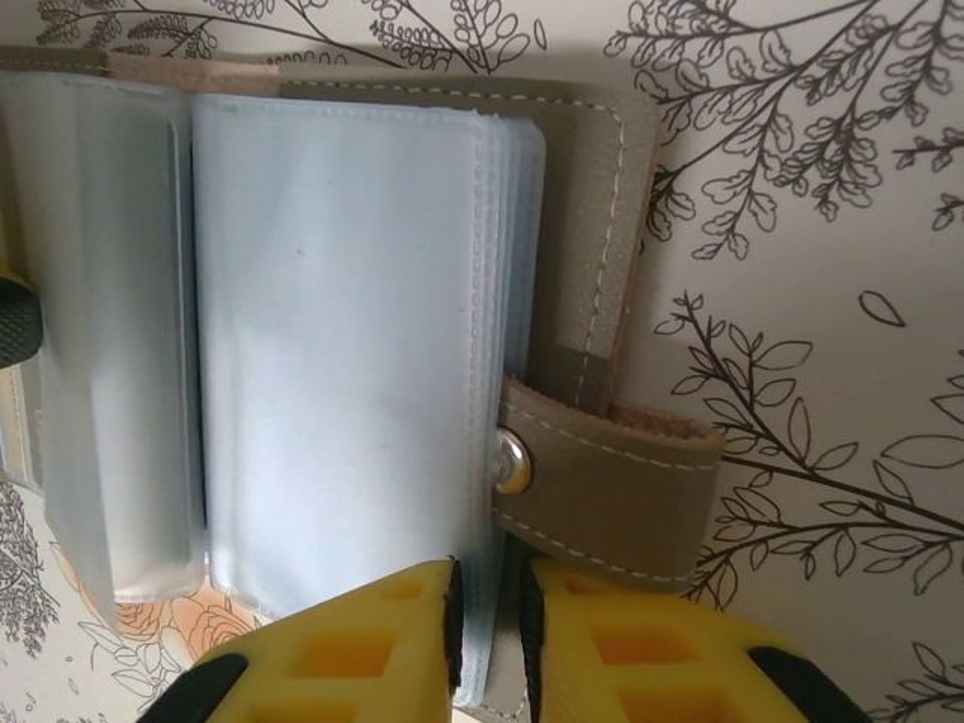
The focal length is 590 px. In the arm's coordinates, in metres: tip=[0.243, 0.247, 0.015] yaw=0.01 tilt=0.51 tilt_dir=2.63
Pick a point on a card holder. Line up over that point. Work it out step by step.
Card holder: pixel (98, 146)
Spot straight below the gripper: (494, 585)
Error right in the picture ≈ -0.071 m
Error up in the picture ≈ 0.072 m
Picture right, in the arm's axes = (cos(yaw), sin(yaw)) = (cos(0.01), sin(0.01)) = (1.000, 0.010)
Picture up, in the arm's axes = (-sin(yaw), cos(yaw)) = (-0.010, 1.000)
Move = error right · picture right + error up · picture up = -0.071 · (1.000, 0.010) + 0.072 · (-0.010, 1.000) = (-0.072, 0.071) m
Goal = tip + move = (0.243, 0.247) + (-0.072, 0.071) = (0.171, 0.318) m
Length of the move = √((-0.072)² + 0.071²) = 0.101 m
Lined up before moving (within 0.02 m)? 0.101 ≥ 0.02, so no
